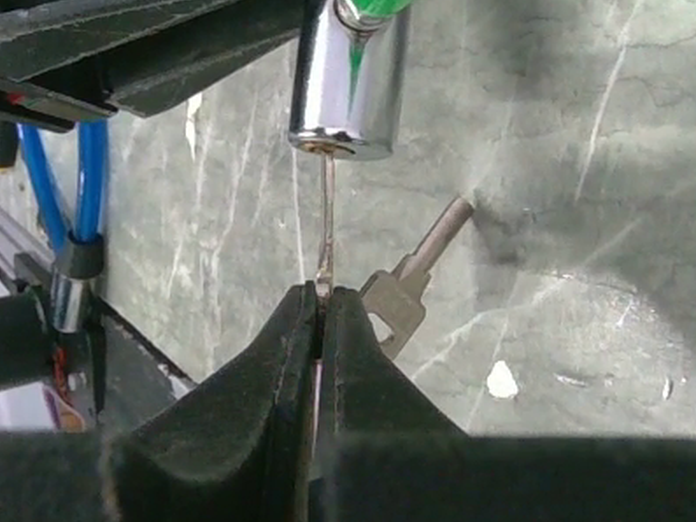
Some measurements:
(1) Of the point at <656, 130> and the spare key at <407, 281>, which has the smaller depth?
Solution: the point at <656, 130>
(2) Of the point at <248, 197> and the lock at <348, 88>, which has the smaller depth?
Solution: the lock at <348, 88>
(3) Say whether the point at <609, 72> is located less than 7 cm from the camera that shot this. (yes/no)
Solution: no
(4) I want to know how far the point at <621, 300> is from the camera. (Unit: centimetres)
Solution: 14.8 cm
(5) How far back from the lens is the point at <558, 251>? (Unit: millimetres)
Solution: 159 mm
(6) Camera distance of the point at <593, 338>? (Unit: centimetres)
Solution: 15.6 cm
